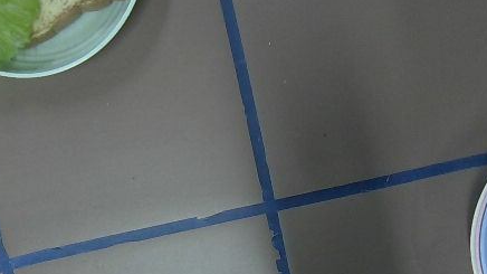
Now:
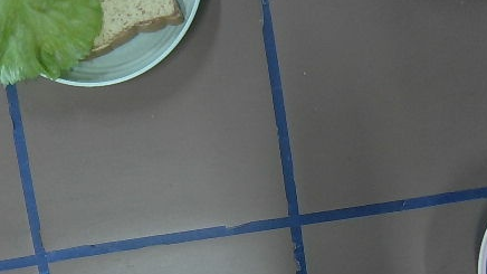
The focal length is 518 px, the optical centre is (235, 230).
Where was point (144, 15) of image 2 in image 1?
out of view
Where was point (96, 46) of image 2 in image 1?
[36, 31]
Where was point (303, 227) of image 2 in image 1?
[280, 213]
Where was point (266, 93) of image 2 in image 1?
[229, 69]
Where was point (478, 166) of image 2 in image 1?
[467, 132]
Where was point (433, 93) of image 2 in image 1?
[414, 55]
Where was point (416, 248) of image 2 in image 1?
[403, 227]
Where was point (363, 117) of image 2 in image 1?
[338, 88]
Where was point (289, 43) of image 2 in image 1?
[250, 10]
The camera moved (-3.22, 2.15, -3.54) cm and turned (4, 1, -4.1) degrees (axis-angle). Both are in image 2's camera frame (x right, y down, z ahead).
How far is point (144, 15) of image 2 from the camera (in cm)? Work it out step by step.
Same point in image 1: out of view, so can't triangulate
Depth: about 44.7 cm
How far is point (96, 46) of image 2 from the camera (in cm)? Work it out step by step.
Same point in image 1: (36, 31)
Lens distortion: small
Corrected for the turn = (36, 31) rotated by (-4, -1, 4.1) degrees = (44, 57)
Parallax in x = 44 - 96 = -52 px
Pixels from centre = 44 - 235 = -191 px
Depth = (focal length * move right - pixels from centre * move ahead) / parallax = (518 * (-3.22) - (-191) * (-3.54)) / (-52) = (-1667.96 - 676.14) / (-52) = -2344.1 / (-52) = 45.1 cm
